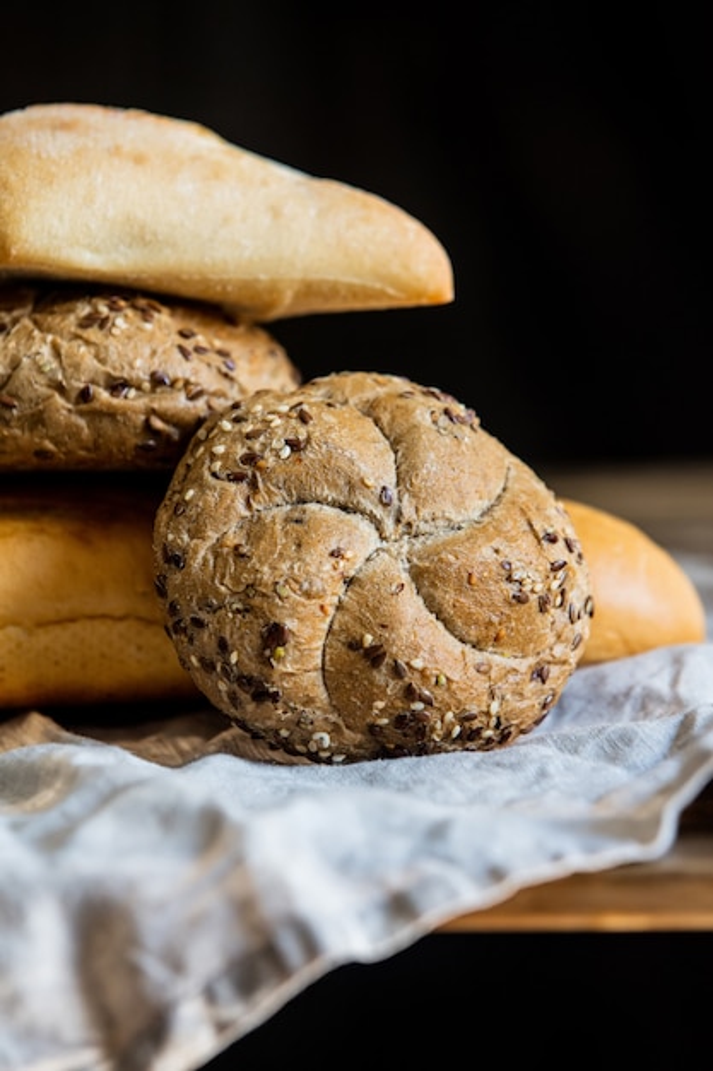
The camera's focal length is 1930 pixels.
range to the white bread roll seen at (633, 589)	52.1 cm
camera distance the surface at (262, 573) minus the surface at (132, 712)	-7.6 cm
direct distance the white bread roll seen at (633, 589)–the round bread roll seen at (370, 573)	11.8 cm
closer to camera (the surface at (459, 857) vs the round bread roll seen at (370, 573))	the surface at (459, 857)
